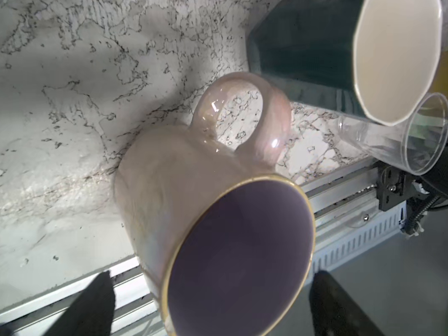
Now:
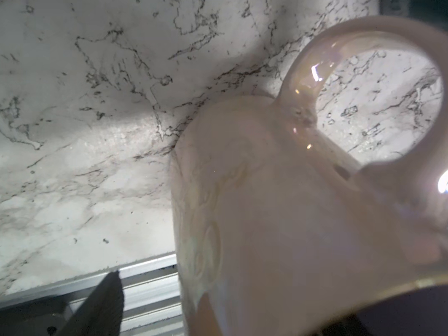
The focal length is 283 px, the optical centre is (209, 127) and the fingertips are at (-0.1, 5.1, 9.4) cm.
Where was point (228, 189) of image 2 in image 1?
[163, 169]
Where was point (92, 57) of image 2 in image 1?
[54, 100]
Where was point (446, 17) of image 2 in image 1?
[284, 74]
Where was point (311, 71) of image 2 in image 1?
[211, 106]
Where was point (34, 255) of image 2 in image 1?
out of view
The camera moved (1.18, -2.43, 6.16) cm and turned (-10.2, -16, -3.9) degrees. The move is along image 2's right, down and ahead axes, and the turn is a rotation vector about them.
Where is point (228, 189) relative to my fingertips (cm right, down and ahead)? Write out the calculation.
Same point in image 1: (163, 169)
Lens distortion: small
With the camera's turn undone = (163, 169) rotated by (10.2, 16, 3.9) degrees = (242, 117)
Parallax in y = 117 − 189 = -72 px
Pixels from centre = 117 − 127 = -10 px
Depth = (focal length × move down − pixels from centre × move ahead) / parallax = (283 × (-2.43) − (-10) × 6.16) / (-72) = (-687.69 − (-61.6)) / (-72) = -626.09 / (-72) = 8.7 cm
Right of the camera = (x − centre x) × depth / focal length = (228 − 209) × 8.7 / 283 = 0.6 cm
Down from the camera = (y − centre y) × depth / focal length = (189 − 127) × 8.7 / 283 = 1.9 cm
Offset = (right, down, depth) − fingertips = (0.6, 1.9, 8.7) − (-0.1, 5.1, 9.4) = (0.7, -3.2, -0.7) cm
Between the fingers? no
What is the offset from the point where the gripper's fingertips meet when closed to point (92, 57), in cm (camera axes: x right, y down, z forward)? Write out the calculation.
Same point in image 1: (54, 100)
Lens distortion: small
With the camera's turn undone = (54, 100) rotated by (10.2, 16, 3.9) degrees = (145, 46)
Parallax in x = 145 − 92 = 53 px
Pixels from centre = 145 − 209 = -64 px
Depth = (focal length × move right − pixels from centre × move ahead) / parallax = (283 × 1.18 − (-64) × 6.16) / 53 = (333.94 − (-394.24)) / 53 = 728.18 / 53 = 13.7 cm
Right of the camera ≈ -5.7 cm
Down from the camera ≈ -3.2 cm
Offset = (right, down, depth) − fingertips = (-5.7, -3.2, 13.7) − (-0.1, 5.1, 9.4) = (-5.6, -8.3, 4.3) cm
Between the fingers? no
